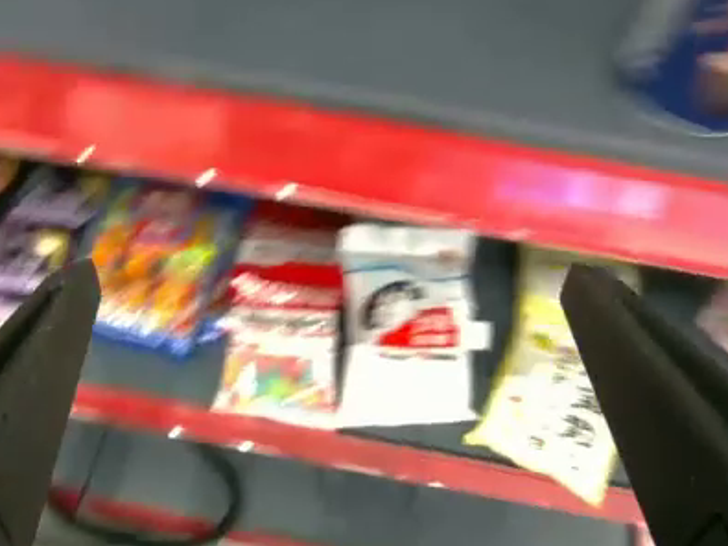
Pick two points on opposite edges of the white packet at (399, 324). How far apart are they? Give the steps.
True size: about 15.4 cm
Edges: (346, 324), (488, 326)
Apparent size = sqrt((488 - 346)^2 + (326 - 324)^2) = 142 px
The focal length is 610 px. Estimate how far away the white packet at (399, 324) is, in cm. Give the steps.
Depth = focal length * true size / apparent size = 610 * 15.4 / 142 = 66.2 cm
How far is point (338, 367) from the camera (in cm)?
63.8
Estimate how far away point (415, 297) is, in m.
0.64
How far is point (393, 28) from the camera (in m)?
0.29
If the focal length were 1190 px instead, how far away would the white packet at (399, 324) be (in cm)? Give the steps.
Depth = focal length * true size / apparent size = 1190 * 15.4 / 142 = 129.1 cm
